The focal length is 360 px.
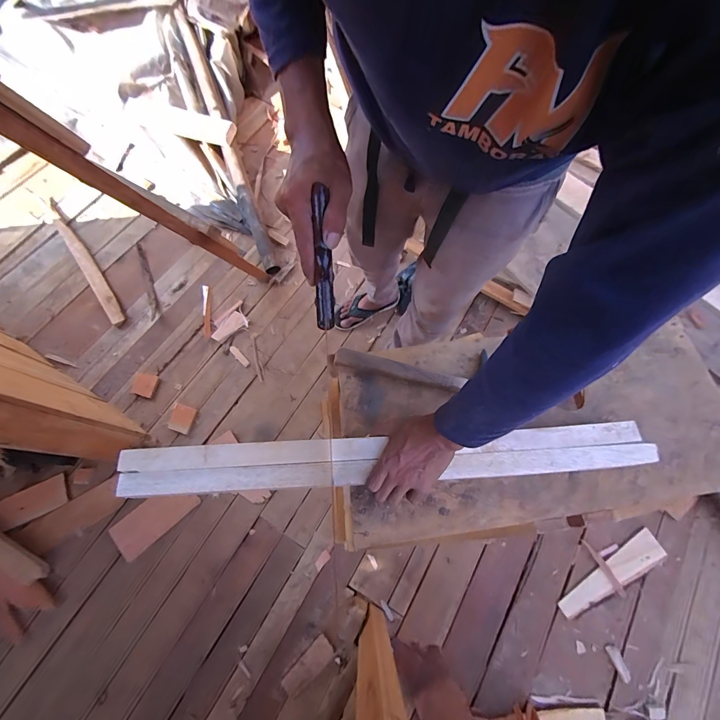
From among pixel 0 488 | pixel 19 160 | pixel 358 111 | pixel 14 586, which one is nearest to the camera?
pixel 358 111

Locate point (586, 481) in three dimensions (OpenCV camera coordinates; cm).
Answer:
(34.3, 18.5, 53.2)

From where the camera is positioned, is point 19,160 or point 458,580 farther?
point 19,160

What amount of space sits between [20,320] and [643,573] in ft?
7.27

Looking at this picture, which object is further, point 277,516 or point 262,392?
point 262,392

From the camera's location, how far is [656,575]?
1.03 meters

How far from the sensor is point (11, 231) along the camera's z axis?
4.622ft

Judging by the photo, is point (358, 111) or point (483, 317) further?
point (483, 317)

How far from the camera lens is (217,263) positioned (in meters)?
1.39

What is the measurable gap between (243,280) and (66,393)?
658mm

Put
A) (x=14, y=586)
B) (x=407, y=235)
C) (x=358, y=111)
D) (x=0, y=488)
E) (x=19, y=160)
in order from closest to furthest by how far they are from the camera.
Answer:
(x=358, y=111), (x=407, y=235), (x=14, y=586), (x=0, y=488), (x=19, y=160)

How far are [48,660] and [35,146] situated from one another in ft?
4.14

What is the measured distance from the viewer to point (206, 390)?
120.2 centimetres

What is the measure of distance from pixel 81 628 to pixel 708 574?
5.902ft

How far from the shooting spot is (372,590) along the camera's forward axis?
3.277 feet

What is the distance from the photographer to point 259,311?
1.31 metres

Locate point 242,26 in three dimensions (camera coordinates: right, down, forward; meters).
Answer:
(-0.528, -1.497, 1.617)

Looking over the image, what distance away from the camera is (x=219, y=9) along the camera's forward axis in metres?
1.57

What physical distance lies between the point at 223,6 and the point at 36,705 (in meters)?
2.56

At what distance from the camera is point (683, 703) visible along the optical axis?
0.93m

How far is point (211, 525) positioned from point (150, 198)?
0.89m

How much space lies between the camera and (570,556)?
1036 mm

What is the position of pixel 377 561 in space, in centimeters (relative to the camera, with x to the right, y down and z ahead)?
(5.1, 58.5, 102.4)
